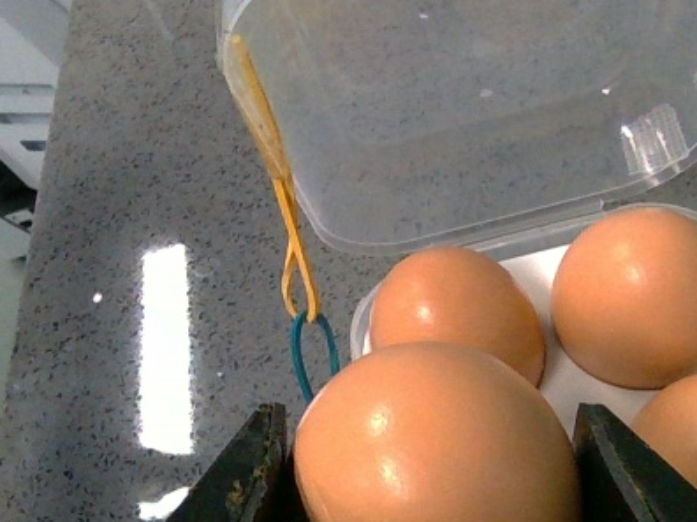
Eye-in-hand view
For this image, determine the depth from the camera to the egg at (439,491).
8.1 cm.

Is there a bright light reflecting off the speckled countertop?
Yes, there is.

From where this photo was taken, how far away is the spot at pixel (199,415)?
22.7 cm.

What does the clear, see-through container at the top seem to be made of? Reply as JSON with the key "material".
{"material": "plastic"}

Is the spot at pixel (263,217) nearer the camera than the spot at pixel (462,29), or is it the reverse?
The spot at pixel (462,29).

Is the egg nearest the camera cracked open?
No, it looks whole.

